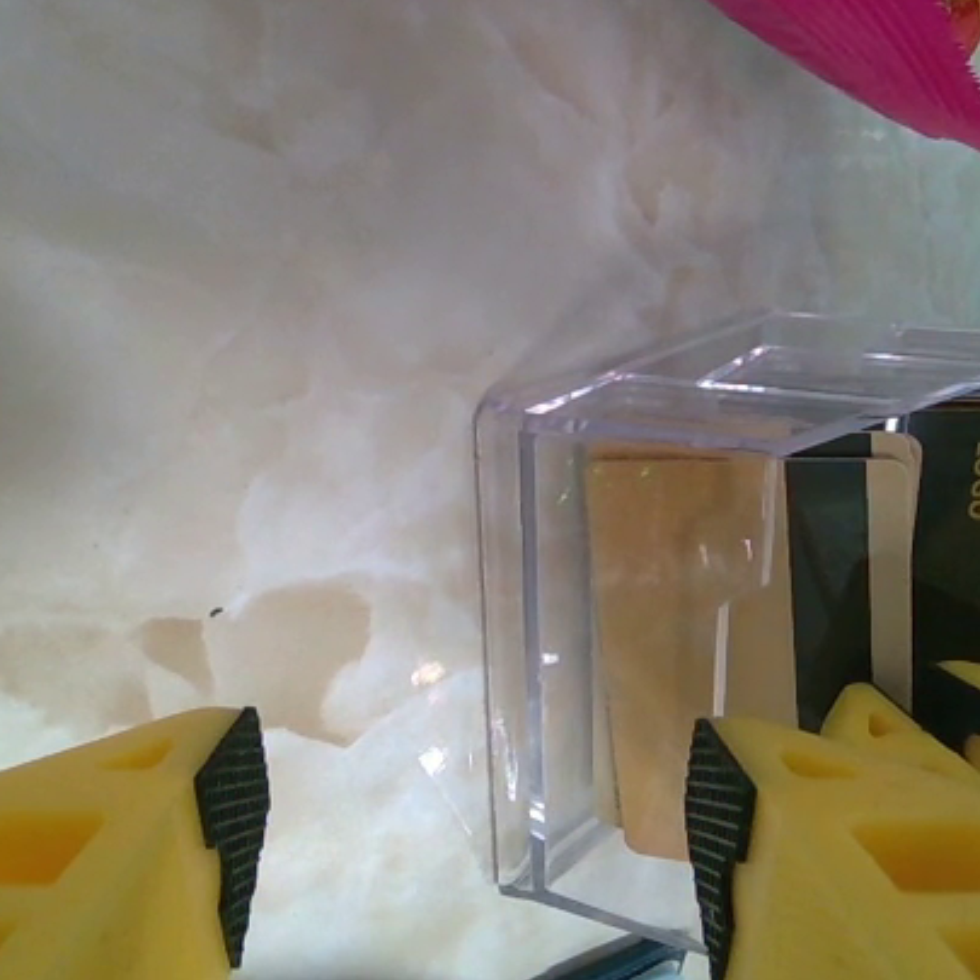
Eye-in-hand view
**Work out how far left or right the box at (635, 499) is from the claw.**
Right 0.028 meters.

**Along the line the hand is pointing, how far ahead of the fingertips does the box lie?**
0.078 meters.

